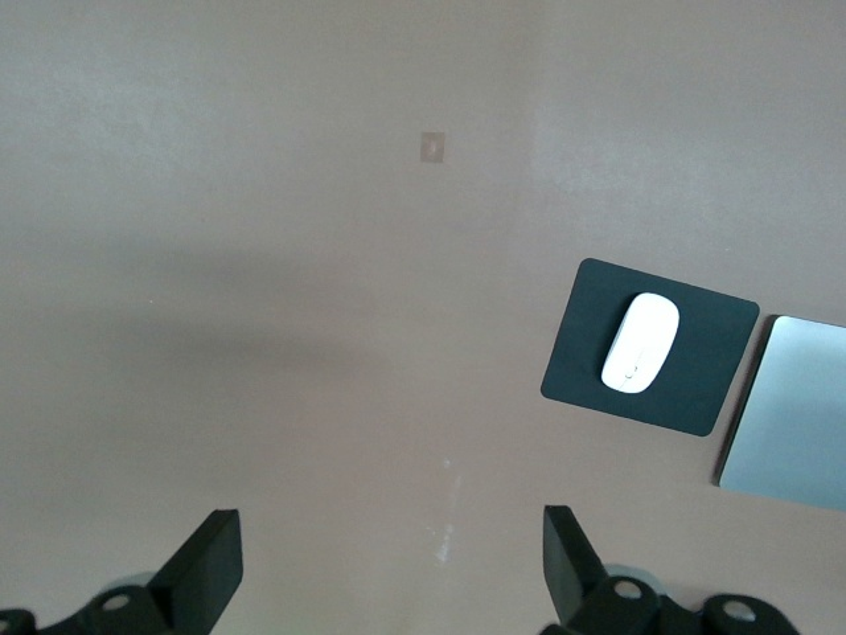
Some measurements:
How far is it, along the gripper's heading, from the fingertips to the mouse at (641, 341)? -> Approx. 15 inches.
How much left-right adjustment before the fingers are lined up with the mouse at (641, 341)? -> 9 inches to the right.
